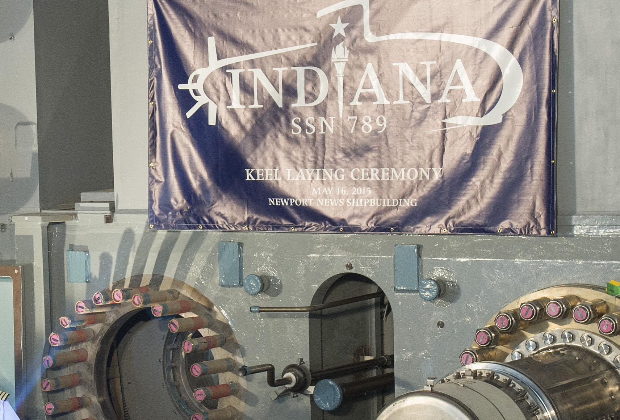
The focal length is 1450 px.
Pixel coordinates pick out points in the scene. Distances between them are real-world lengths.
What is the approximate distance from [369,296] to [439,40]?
1.86 m

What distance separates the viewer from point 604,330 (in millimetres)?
7632

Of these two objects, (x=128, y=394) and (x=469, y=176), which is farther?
(x=128, y=394)

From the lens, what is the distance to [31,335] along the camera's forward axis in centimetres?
954

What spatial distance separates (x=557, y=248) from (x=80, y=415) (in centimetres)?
331

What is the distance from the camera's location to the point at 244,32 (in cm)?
872

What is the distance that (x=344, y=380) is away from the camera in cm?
890

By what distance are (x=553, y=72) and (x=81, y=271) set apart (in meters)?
3.33

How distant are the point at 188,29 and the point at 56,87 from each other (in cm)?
126

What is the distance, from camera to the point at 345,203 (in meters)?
8.50

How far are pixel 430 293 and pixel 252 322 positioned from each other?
1.24 metres

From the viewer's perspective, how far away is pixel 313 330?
8.79m

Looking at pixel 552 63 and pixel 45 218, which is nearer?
pixel 552 63

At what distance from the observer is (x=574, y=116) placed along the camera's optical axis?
7.96 meters

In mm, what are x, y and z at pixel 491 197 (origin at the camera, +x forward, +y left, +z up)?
(8094, -983, 62)

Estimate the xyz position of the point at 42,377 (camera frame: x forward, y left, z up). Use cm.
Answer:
(933, 174, -109)

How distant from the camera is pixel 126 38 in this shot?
362 inches

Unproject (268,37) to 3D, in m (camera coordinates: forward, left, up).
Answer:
(8.65, 0.25, 1.01)

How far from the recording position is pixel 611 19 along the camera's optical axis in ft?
25.8

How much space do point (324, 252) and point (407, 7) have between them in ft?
4.93
